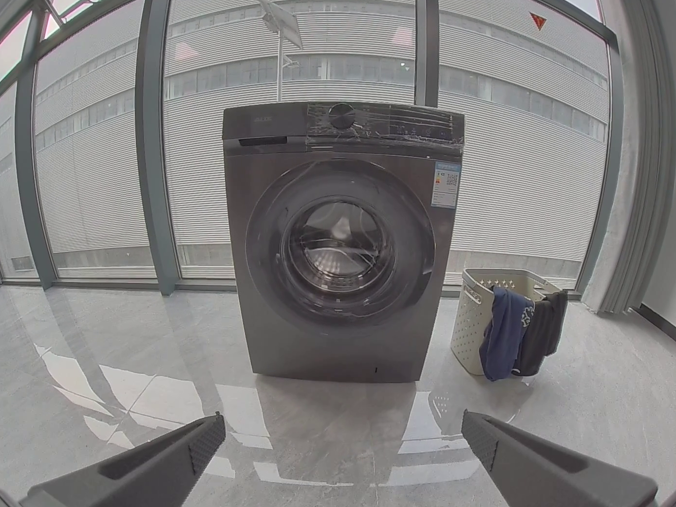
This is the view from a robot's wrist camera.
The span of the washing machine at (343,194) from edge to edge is 22.8 inches.
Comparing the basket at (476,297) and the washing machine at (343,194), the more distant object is the basket.
